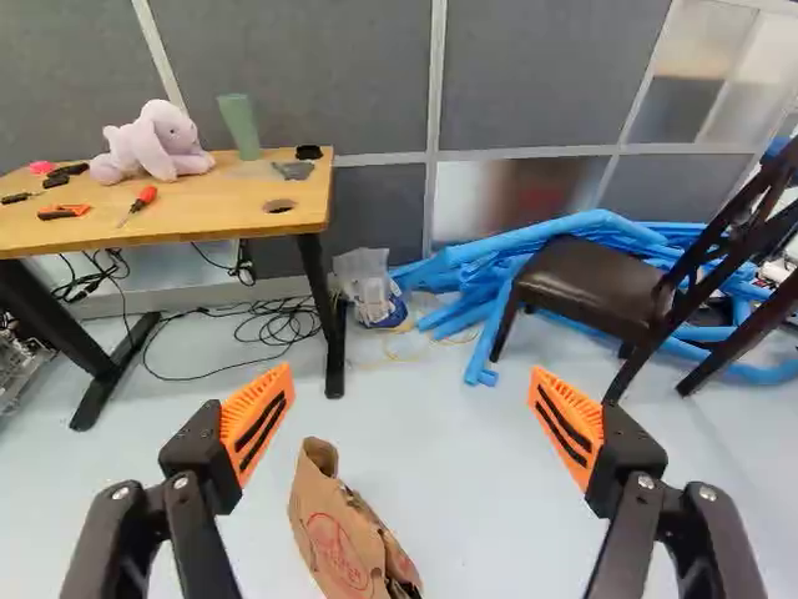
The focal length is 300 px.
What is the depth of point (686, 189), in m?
1.500
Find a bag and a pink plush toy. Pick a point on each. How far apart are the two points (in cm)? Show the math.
Bag: pixel (334, 540), depth ≈ 62.8 cm
Pink plush toy: pixel (156, 142), depth ≈ 73.4 cm
Offset in the image plane ≈ 103.2 cm
Depth offset = 73.4 − 62.8 = 10.6 cm
Distance = √(offset in the image plane² + depth offset²) = √(103.2² + 10.6²) = 103.7 cm
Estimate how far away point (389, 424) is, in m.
1.048
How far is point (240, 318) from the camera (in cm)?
142.5
